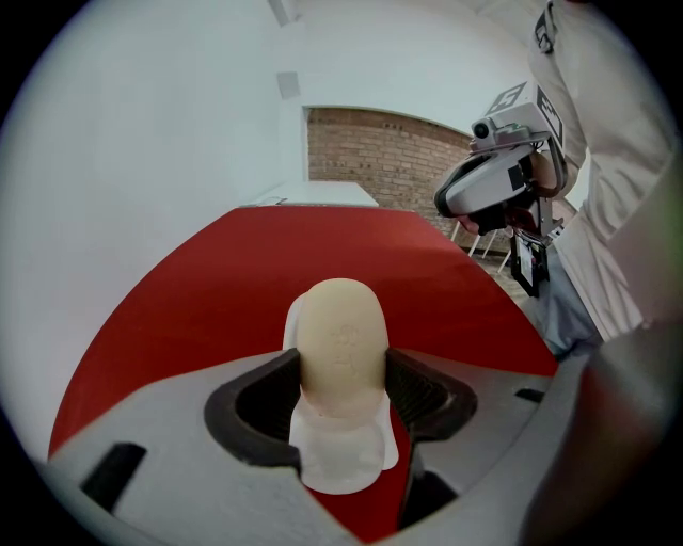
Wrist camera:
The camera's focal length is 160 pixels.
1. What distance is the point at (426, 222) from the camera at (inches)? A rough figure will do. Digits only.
22
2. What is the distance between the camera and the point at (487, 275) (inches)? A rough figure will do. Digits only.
12
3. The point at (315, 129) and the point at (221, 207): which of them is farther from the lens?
point at (315, 129)
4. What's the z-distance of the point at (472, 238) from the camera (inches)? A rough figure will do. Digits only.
78
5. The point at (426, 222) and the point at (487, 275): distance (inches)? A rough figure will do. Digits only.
13
